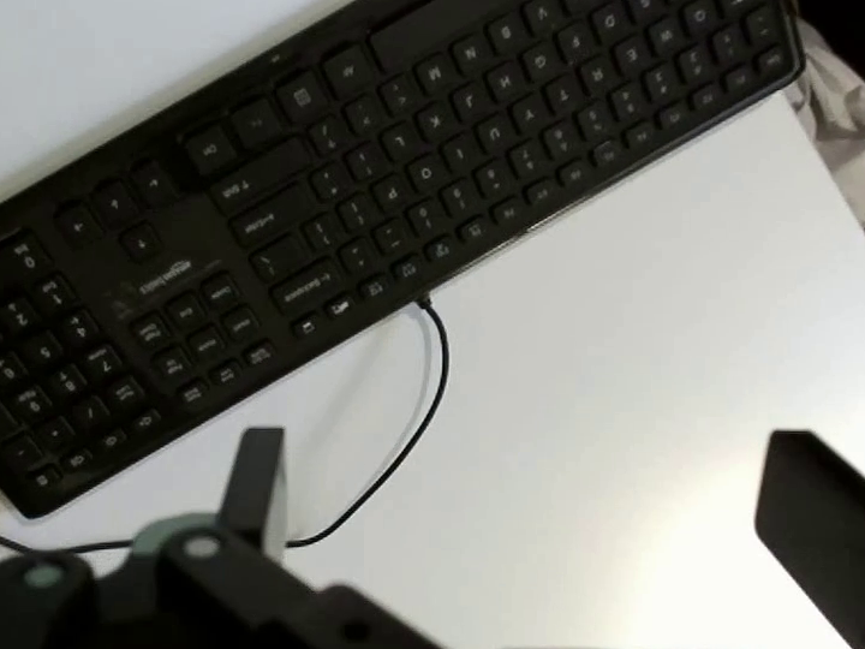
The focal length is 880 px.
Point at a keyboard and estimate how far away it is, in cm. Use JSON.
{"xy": [171, 273], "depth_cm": 40.9}
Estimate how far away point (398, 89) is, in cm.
40.2
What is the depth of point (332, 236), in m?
0.419
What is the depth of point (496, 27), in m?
0.402
